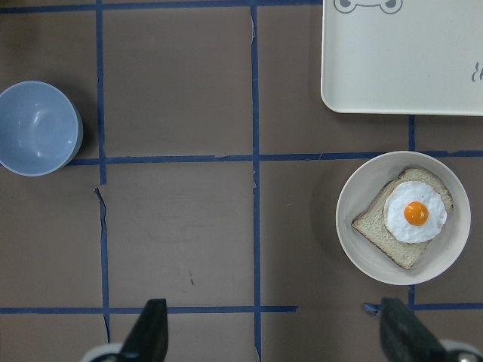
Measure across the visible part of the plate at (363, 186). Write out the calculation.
Physical size ≈ 19.8 cm
Edge pixels: (403, 151), (403, 284)
Size in the image = 284 − 151 = 133 px
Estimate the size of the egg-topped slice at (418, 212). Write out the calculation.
Physical size ≈ 9.2 cm
Edge pixels: (383, 212), (446, 212)
Size in the image = 446 − 383 = 63 px
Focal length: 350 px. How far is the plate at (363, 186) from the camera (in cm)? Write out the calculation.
Depth = focal length × physical size / size in the image = 350 × 19.8 / 133 = 52.1 cm
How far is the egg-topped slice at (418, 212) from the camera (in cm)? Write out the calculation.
Depth = focal length × physical size / size in the image = 350 × 9.2 / 63 = 51.1 cm
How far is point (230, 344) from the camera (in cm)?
55.0
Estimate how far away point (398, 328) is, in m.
0.128
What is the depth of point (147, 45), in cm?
54.0
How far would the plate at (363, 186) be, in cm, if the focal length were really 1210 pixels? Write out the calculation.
Depth = focal length × physical size / size in the image = 1210 × 19.8 / 133 = 180.1 cm
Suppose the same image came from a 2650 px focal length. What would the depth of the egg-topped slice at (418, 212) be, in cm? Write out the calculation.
Depth = focal length × physical size / size in the image = 2650 × 9.2 / 63 = 387.0 cm
